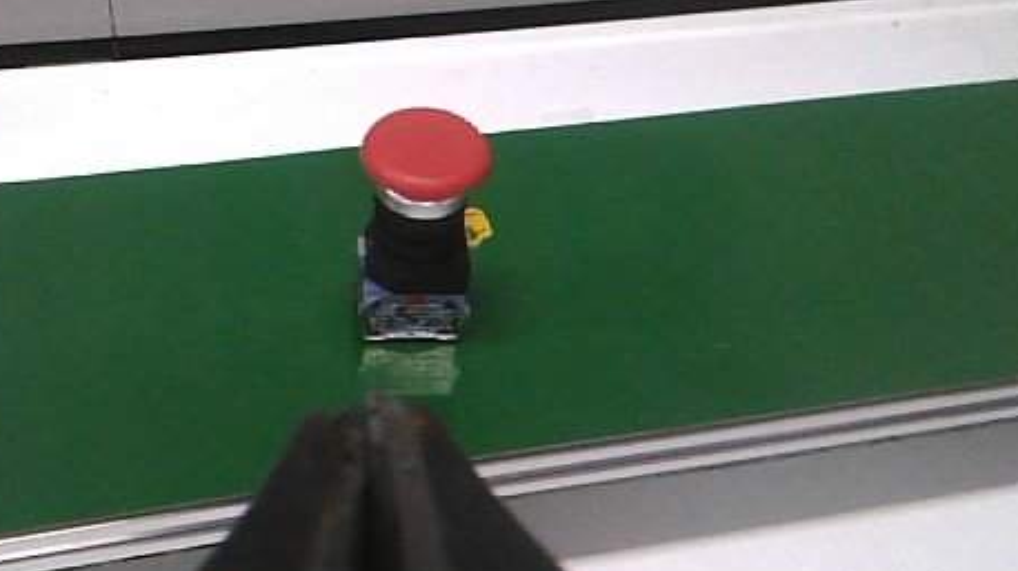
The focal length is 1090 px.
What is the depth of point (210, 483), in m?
0.32
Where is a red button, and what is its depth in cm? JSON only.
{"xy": [425, 154], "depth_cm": 31.2}
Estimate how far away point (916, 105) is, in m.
0.46
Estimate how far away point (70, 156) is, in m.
0.52
